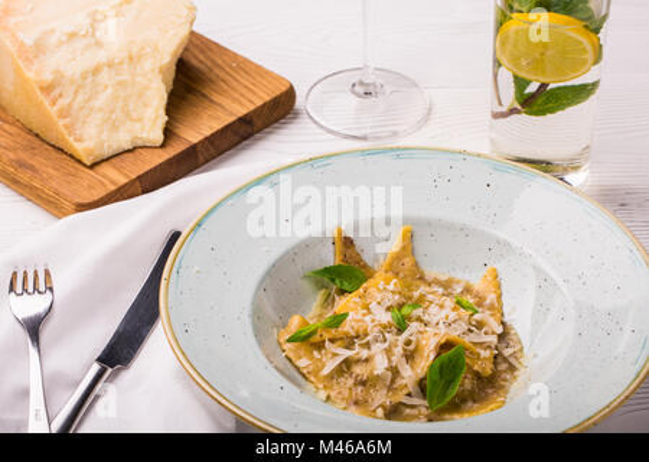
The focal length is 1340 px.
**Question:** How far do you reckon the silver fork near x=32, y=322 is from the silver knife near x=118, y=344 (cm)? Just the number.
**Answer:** 5.1

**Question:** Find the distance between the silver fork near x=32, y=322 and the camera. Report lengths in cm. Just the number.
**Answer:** 75.8

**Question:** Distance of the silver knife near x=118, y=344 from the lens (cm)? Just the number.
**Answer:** 75.5

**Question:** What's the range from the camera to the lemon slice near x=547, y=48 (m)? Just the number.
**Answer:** 0.815

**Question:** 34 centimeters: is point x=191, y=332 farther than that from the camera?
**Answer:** Yes

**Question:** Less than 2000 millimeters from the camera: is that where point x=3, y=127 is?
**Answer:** Yes

